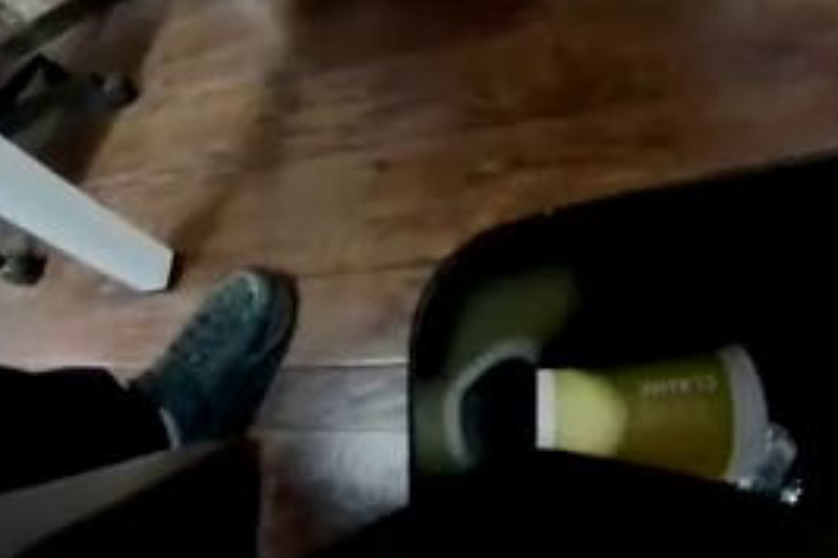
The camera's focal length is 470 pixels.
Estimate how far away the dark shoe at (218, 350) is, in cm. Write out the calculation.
Real size ≈ 10.6 cm
Endpoints: (186, 324), (266, 391)
Size in the image = √((266 − 186)² + (391 − 324)²) = 104 px
Distance = focal length × real size ÷ size in the image = 470 × 10.6 ÷ 104 = 47.9 cm
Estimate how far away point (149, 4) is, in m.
1.098
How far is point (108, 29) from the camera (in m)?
1.133
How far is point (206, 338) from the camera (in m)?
0.453
